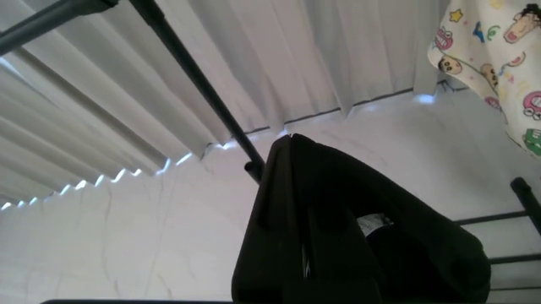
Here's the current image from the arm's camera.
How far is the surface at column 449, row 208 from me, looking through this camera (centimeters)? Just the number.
103.1
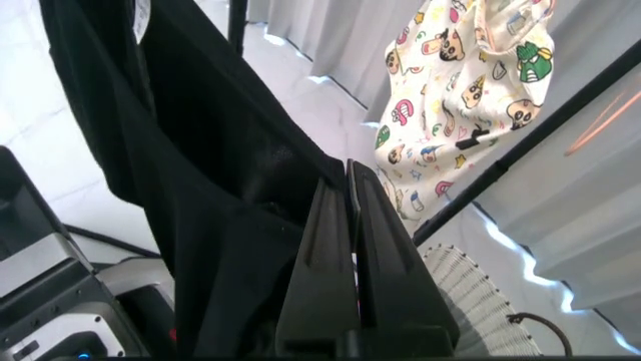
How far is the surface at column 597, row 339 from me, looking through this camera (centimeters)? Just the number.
125.6
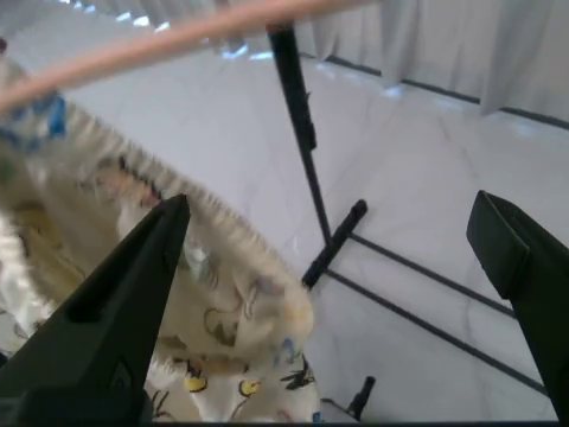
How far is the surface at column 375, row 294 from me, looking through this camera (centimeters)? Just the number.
107.6
